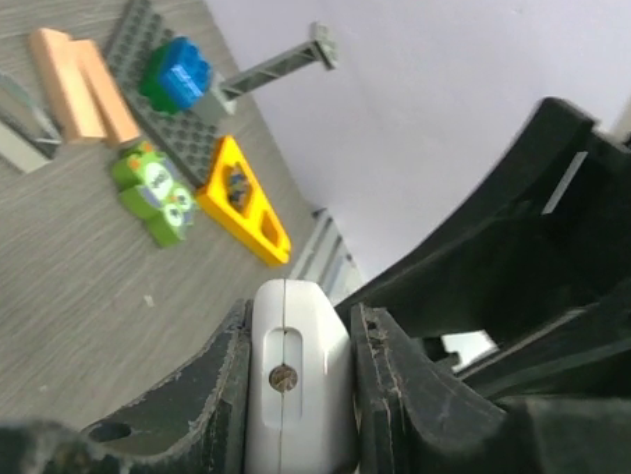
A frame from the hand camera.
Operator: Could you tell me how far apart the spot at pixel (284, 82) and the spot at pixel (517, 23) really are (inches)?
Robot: Best guess: 10.8 inches.
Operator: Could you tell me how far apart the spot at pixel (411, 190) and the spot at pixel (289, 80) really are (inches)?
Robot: Best guess: 8.1 inches.
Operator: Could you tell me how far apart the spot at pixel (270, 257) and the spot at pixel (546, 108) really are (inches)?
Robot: Best guess: 15.5 inches.
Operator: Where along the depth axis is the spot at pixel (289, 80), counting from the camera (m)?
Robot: 0.733 metres or so.
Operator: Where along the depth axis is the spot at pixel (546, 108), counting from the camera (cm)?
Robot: Depth: 22.2 centimetres.
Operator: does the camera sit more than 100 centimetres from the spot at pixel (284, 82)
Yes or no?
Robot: no
